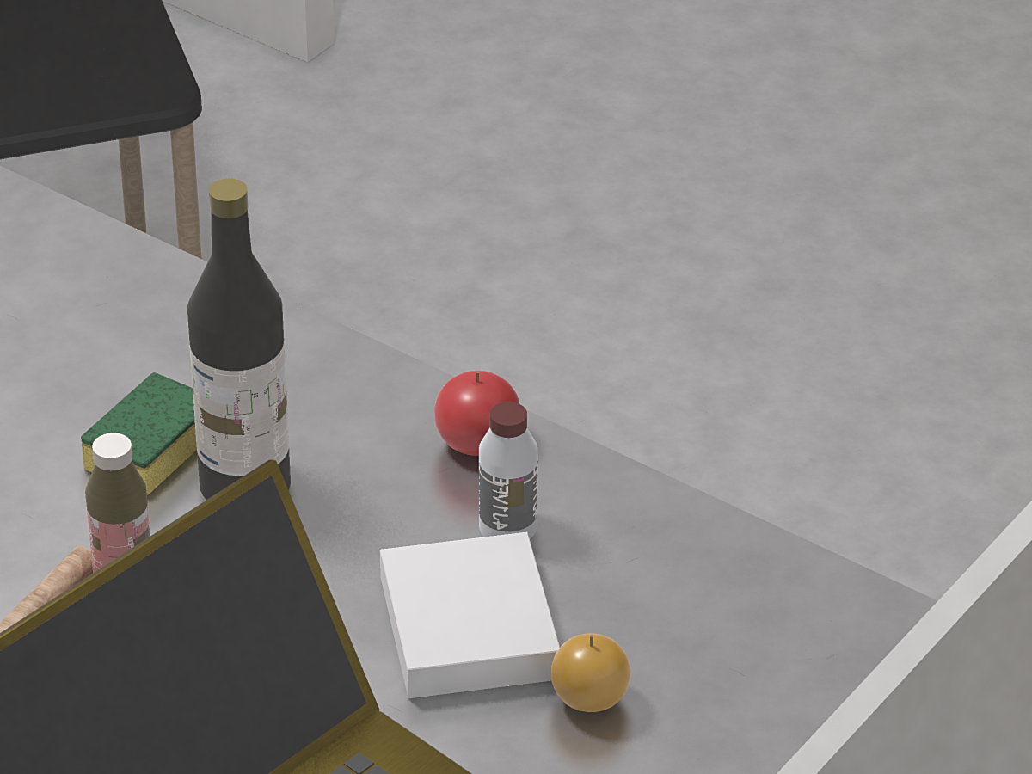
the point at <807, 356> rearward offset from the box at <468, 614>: 1.77 metres.
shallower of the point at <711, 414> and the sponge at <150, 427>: The sponge at <150, 427>.
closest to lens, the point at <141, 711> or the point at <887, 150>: The point at <141, 711>.
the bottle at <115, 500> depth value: 2.70 metres.
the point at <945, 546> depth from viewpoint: 4.20 metres.
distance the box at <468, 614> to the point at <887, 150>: 2.26 metres.
